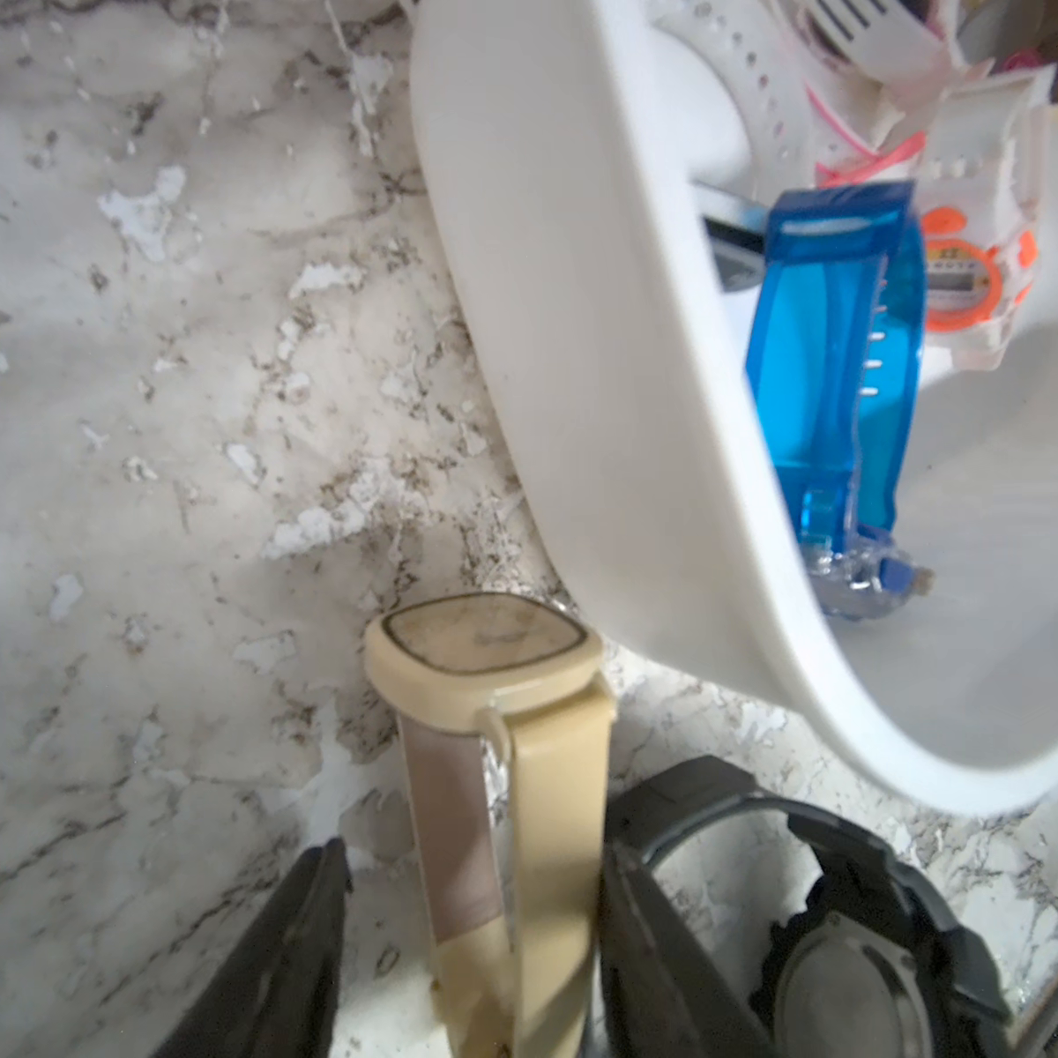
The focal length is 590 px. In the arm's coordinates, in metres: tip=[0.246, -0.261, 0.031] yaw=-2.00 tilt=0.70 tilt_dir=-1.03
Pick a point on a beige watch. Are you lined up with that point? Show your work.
Beige watch: pixel (484, 666)
Going straight down, the gripper lands at: (466, 875)
Error right in the picture ≈ -0.005 m, after correcting for the viewing angle (in raw pixels, the point is right of the landing spot)
Error up in the picture ≈ 0.033 m
Picture right, in the arm's axes = (cos(yaw), sin(yaw)) = (cos(-2.00), sin(-2.00)) = (-0.416, -0.909)
Picture up, in the arm's axes = (-sin(yaw), cos(yaw)) = (0.909, -0.416)
Move = error right · picture right + error up · picture up = -0.005 · (-0.416, -0.909) + 0.033 · (0.909, -0.416) = (0.032, -0.009) m
New position = tip + move = (0.246, -0.261) + (0.032, -0.009) = (0.278, -0.270) m
Length of the move = √(0.032² + (-0.009)²) = 0.033 m
Lined up (within 0.02 m)? 0.033 ≥ 0.02, so no
